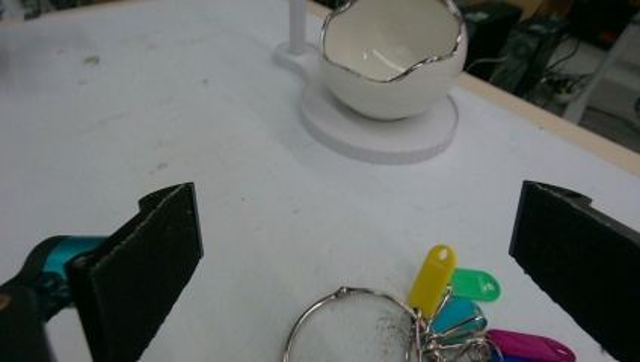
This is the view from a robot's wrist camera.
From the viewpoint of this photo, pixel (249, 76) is 40cm away.
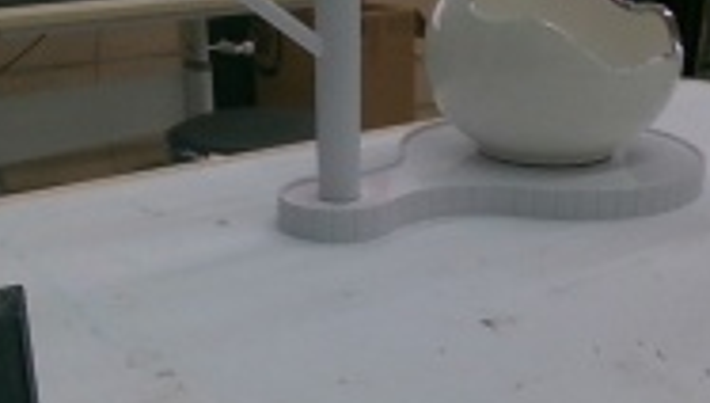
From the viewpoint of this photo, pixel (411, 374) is 27cm away.
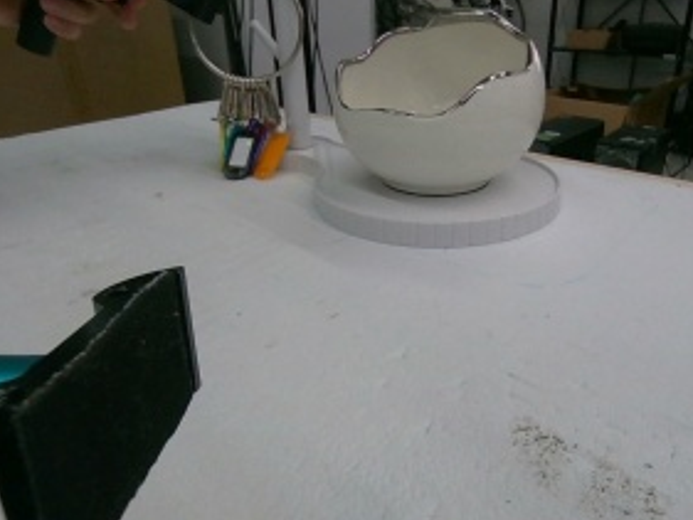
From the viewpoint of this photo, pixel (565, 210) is 34cm away.
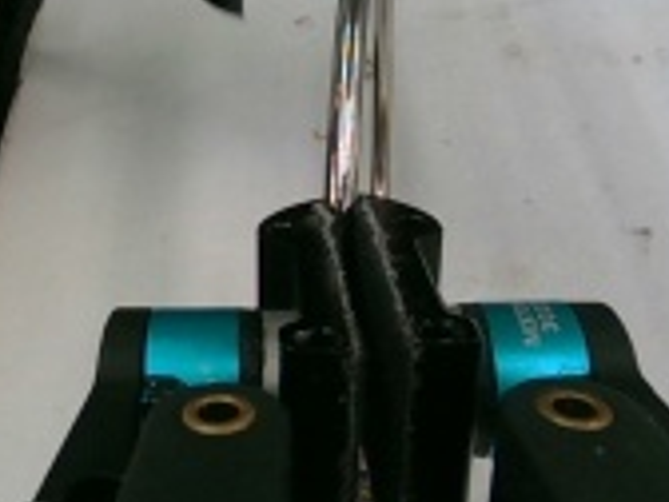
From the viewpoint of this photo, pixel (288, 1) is 48cm away.
